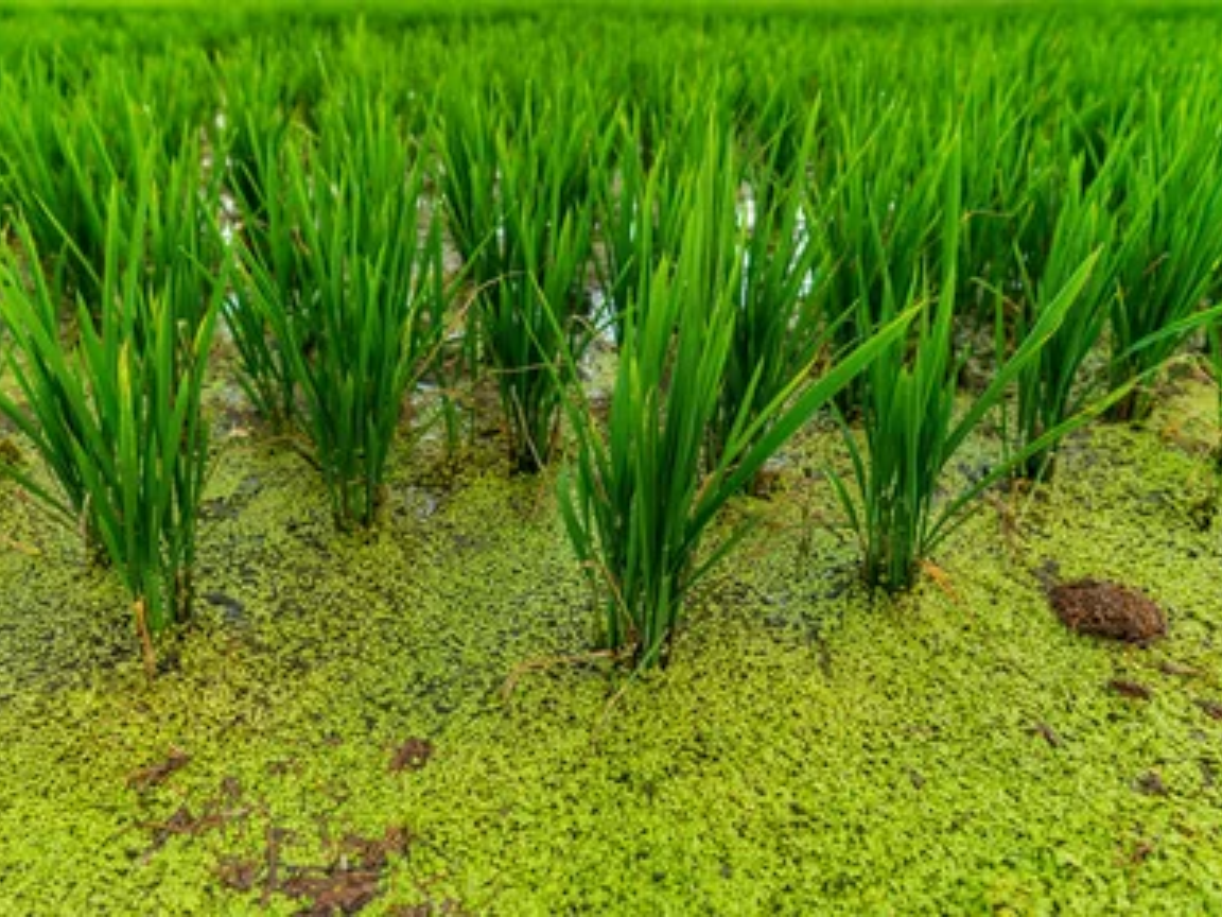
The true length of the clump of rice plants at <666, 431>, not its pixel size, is 16.9 inches.
